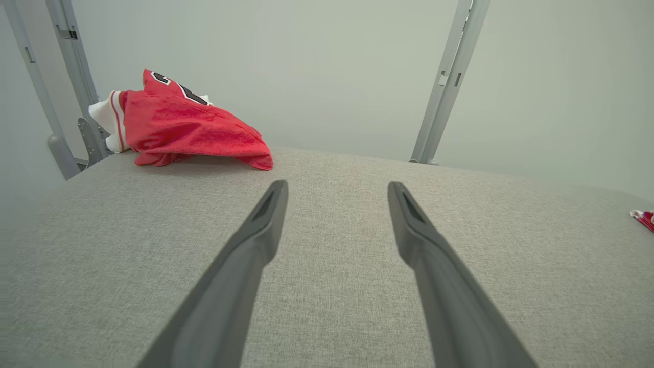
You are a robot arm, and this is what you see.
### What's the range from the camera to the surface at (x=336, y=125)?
~73.5 cm

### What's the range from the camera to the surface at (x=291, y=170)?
~37.6 cm

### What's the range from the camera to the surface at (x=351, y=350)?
~17.8 cm

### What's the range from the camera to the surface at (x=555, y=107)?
~67.8 cm

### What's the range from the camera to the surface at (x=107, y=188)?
~30.5 cm

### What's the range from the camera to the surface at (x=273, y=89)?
~69.2 cm

